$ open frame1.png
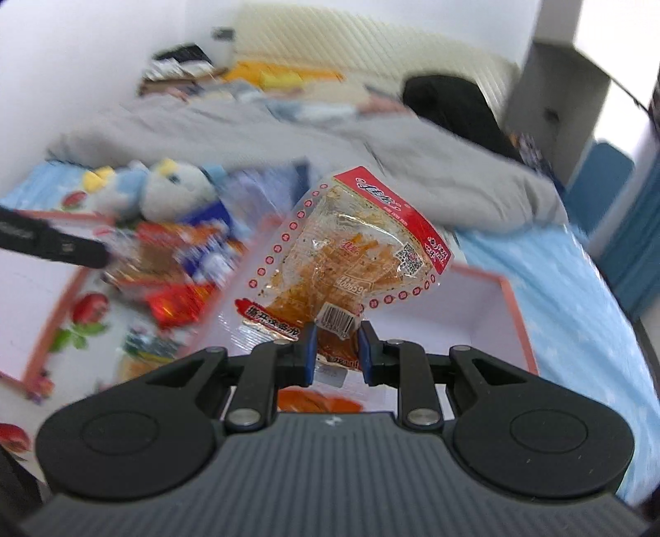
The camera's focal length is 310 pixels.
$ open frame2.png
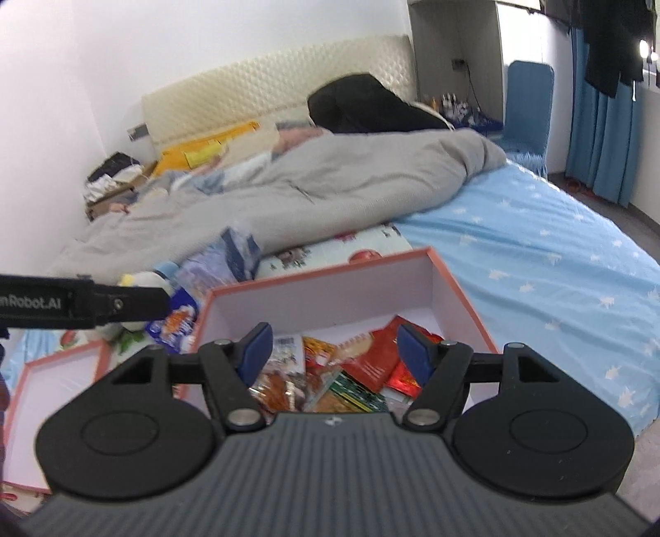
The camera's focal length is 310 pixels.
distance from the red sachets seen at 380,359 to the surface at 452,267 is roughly 0.251 m
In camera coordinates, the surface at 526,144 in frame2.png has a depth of 1.409 m.
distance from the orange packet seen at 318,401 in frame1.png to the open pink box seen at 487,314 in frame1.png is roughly 0.277 m
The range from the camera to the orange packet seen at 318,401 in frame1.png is 0.278 m.
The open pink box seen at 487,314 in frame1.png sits 0.403 m from the camera.
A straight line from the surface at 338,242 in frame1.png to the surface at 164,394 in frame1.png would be 0.119 m long.
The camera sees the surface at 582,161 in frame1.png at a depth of 1.328 m.
